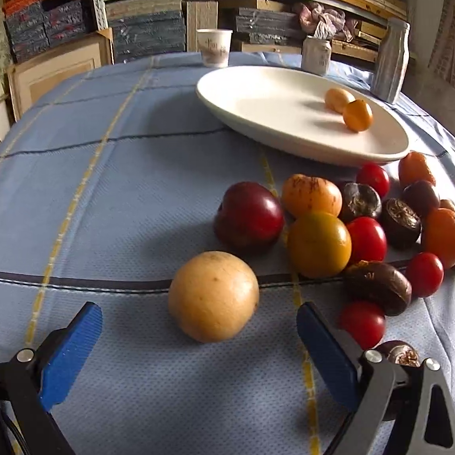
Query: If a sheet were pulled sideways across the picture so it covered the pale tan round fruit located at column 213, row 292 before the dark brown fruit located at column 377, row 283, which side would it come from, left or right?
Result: left
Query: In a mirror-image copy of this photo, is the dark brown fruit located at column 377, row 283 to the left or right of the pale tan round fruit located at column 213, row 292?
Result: left
